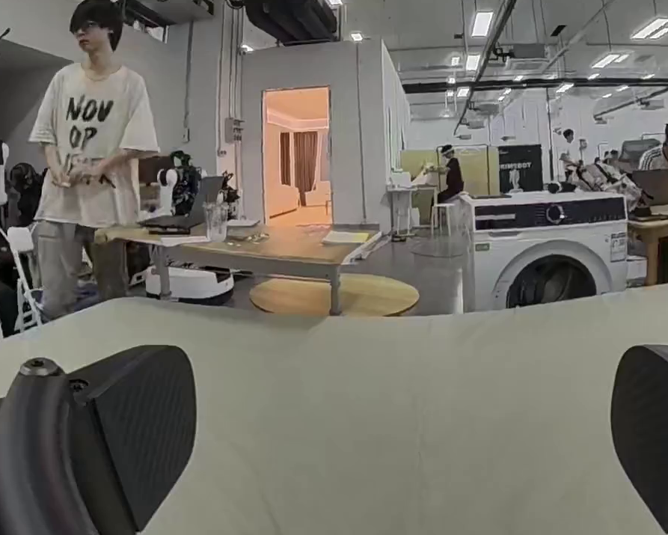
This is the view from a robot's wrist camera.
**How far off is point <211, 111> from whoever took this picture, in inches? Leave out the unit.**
231.9

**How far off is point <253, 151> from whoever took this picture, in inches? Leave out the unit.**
254.5

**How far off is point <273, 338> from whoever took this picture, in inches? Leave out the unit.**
41.5

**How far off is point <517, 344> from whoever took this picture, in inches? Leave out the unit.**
35.2

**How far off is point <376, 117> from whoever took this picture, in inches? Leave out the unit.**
239.7

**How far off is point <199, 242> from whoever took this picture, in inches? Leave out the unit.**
56.1

